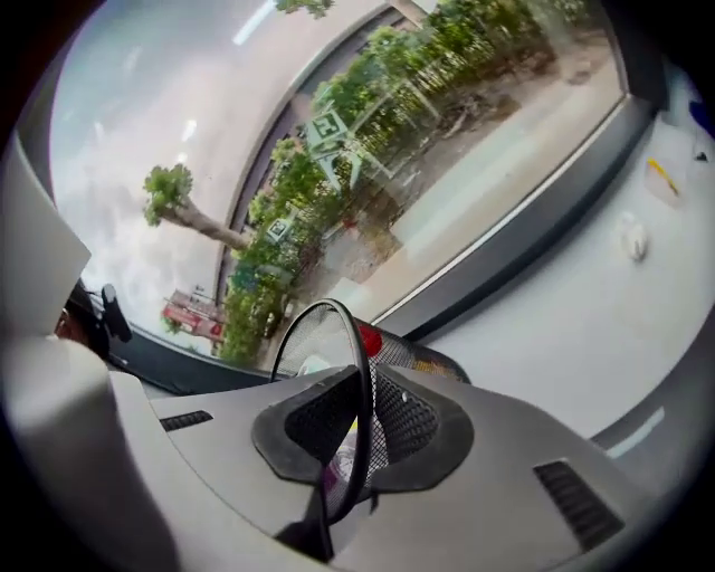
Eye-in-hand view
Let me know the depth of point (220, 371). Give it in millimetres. 507 millimetres
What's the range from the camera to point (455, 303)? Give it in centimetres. 26.6 centimetres
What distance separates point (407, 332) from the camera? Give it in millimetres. 320 millimetres
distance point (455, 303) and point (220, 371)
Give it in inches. 32.2 inches
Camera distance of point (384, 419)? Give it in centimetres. 8.6 centimetres
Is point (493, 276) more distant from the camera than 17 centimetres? Yes
